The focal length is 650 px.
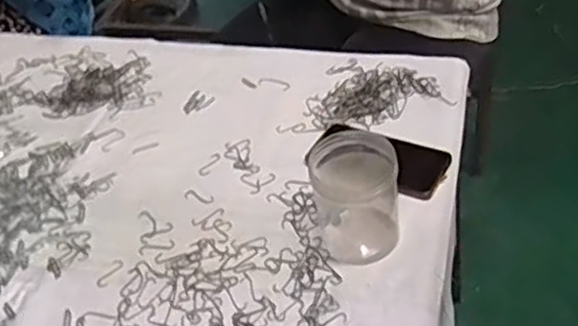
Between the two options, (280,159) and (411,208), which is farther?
(280,159)

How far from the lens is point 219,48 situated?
103.4cm

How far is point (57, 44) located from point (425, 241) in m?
0.71

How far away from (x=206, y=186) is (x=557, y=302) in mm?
1064

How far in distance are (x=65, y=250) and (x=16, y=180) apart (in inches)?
6.10

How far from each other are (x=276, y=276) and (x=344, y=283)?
0.07 meters

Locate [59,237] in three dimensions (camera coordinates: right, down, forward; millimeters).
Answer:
(-257, 86, 782)

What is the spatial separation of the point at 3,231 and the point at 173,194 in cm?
19.5

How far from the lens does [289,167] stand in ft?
2.66

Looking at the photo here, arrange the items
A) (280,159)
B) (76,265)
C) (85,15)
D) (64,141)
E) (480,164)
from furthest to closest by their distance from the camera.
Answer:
(480,164)
(85,15)
(64,141)
(280,159)
(76,265)

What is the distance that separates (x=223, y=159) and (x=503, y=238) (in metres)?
1.01

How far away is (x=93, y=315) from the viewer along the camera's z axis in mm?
691

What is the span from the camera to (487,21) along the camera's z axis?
1088mm

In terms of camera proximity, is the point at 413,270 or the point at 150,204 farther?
the point at 150,204

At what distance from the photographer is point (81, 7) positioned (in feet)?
4.82

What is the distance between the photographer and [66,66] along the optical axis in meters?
1.05

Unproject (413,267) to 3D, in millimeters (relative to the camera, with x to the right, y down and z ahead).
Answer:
(131, 109, 664)

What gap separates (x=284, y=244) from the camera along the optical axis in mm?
720

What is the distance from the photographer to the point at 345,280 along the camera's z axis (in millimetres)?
665

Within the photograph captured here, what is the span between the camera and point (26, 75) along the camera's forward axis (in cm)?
104.6

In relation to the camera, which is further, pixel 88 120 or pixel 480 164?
pixel 480 164

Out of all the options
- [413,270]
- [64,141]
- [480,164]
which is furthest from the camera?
[480,164]

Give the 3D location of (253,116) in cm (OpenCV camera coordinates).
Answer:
(-4.4, -6.2, 89.6)
